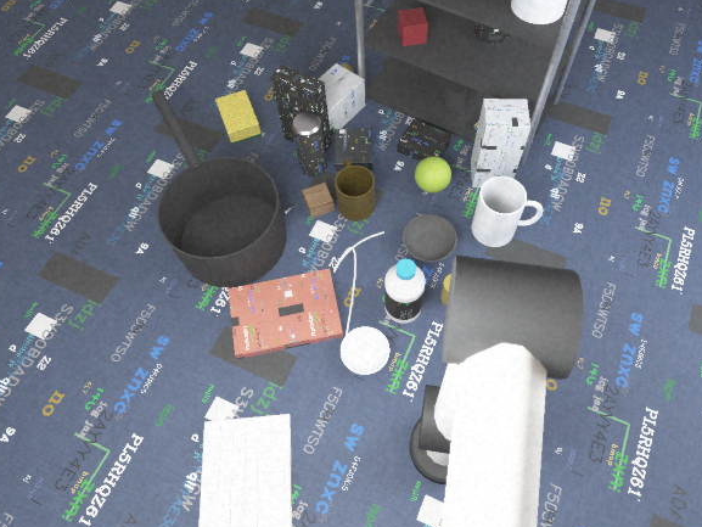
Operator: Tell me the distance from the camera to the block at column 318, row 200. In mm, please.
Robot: Approx. 1063 mm
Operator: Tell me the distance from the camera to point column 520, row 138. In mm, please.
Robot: Approx. 967 mm
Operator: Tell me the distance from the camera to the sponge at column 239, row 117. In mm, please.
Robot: Approx. 1160 mm
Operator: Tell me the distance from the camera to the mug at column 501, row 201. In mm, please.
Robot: Approx. 1041 mm
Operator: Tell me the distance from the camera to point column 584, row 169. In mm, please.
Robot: Approx. 1110 mm
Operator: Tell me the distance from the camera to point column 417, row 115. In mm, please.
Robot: Approx. 1182 mm
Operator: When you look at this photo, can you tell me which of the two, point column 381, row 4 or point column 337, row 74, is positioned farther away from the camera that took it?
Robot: Point column 381, row 4
